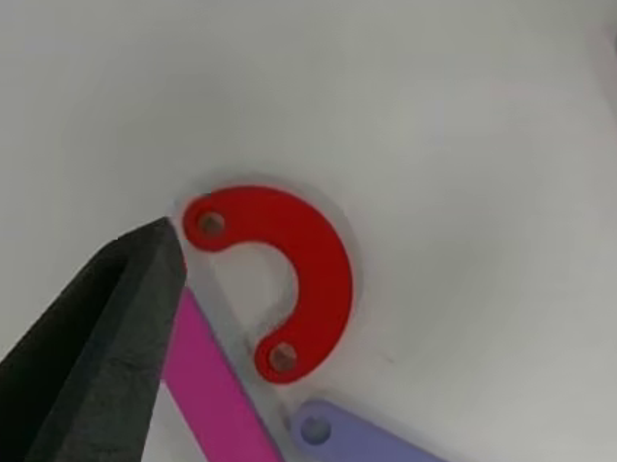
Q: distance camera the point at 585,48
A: 0.322 meters
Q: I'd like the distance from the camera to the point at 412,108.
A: 0.326 meters
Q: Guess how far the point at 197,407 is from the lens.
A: 0.311 meters
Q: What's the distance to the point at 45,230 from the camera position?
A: 0.336 meters
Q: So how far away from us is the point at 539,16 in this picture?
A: 0.325 meters
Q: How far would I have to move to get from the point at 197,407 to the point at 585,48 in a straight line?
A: 0.180 meters
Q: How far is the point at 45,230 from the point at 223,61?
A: 0.082 meters
